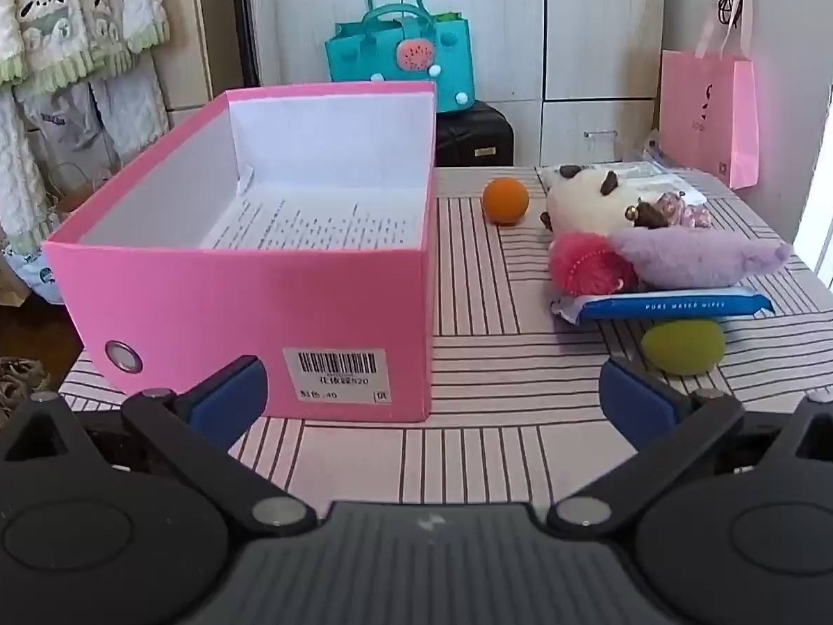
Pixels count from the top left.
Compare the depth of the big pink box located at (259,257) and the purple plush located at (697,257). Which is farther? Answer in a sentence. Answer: Between the big pink box located at (259,257) and the purple plush located at (697,257), the greater distance from the camera belongs to the purple plush.
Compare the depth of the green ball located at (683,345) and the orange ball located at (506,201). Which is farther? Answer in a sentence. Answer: Between the green ball located at (683,345) and the orange ball located at (506,201), the greater distance from the camera belongs to the orange ball.
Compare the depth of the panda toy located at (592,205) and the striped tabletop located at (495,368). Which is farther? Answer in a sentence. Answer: Between the panda toy located at (592,205) and the striped tabletop located at (495,368), the greater distance from the camera belongs to the panda toy.
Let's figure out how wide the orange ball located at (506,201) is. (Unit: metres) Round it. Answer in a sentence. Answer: The breadth of the orange ball located at (506,201) is about 0.04 metres.
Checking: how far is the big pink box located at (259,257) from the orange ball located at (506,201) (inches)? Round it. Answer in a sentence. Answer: The estimated distance from the orange ball located at (506,201) to the big pink box located at (259,257) is 11 inches.
